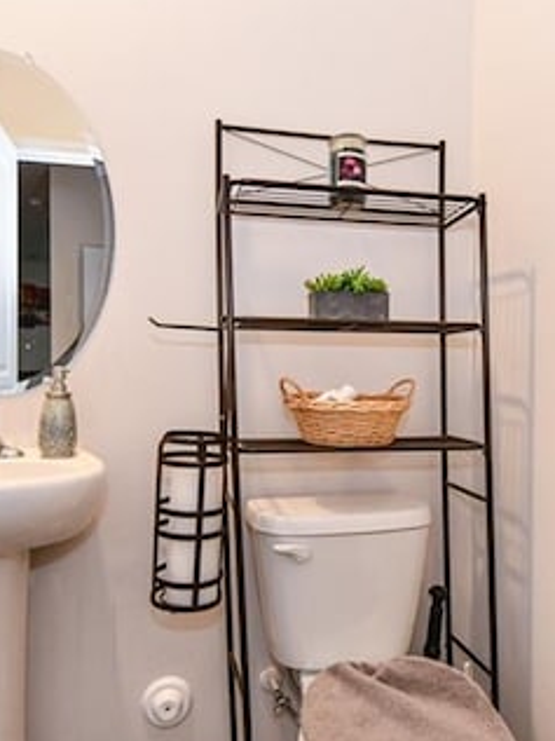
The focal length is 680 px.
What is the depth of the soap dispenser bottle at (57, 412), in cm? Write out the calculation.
Endpoints: (58, 366), (57, 458)
Real span ≈ 18.1 cm
Apparent span = √((58 − 57)² + (458 − 366)²) = 92 px
Depth = focal length × real span / apparent span = 680 × 18.1 / 92 = 133.8 cm
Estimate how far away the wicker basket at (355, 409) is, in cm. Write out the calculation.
Endpoints: (279, 389), (415, 389)
Real span ≈ 26.5 cm
Apparent span = 415 − 279 = 136 px
Depth = focal length × real span / apparent span = 680 × 26.5 / 136 = 132.5 cm
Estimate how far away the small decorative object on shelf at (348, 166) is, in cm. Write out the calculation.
Endpoints: (348, 133), (348, 209)
Real span ≈ 16.0 cm
Apparent span = 209 − 133 = 76 px
Depth = focal length × real span / apparent span = 680 × 16.0 / 76 = 143.2 cm
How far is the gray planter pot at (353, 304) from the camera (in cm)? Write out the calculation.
Endpoints: (308, 305), (389, 307)
Real span ≈ 16.7 cm
Apparent span = √((389 − 308)² + (307 − 305)²) = 81 px
Depth = focal length × real span / apparent span = 680 × 16.7 / 81 = 140.2 cm
